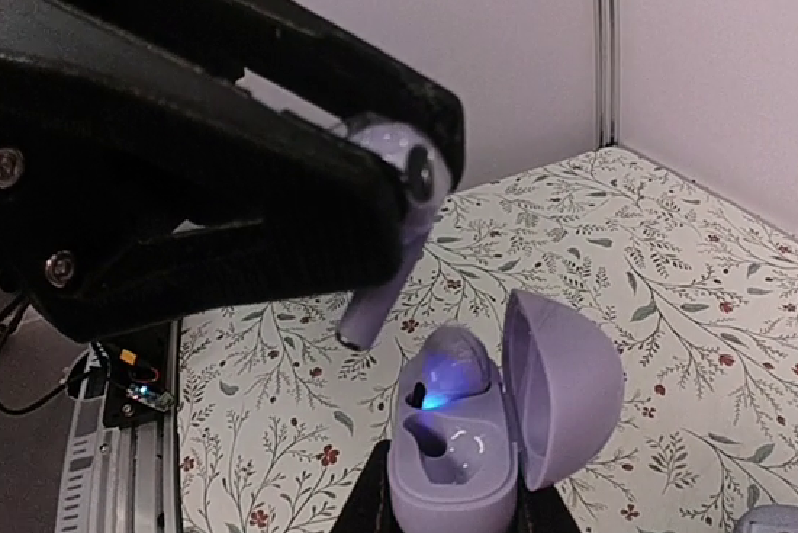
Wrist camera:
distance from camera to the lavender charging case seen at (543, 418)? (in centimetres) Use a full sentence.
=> In camera coordinates, the lavender charging case seen at (543, 418) has a depth of 6.6 cm.
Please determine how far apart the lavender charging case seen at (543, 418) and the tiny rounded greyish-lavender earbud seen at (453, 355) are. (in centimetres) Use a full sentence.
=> The Euclidean distance from the lavender charging case seen at (543, 418) to the tiny rounded greyish-lavender earbud seen at (453, 355) measures 2.5 cm.
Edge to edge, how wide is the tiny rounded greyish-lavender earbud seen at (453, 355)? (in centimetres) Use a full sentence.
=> Measured across, the tiny rounded greyish-lavender earbud seen at (453, 355) comes to 1.2 cm.
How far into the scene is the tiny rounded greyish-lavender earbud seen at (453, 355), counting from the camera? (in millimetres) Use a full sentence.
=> The tiny rounded greyish-lavender earbud seen at (453, 355) appears at a camera distance of 87 mm.
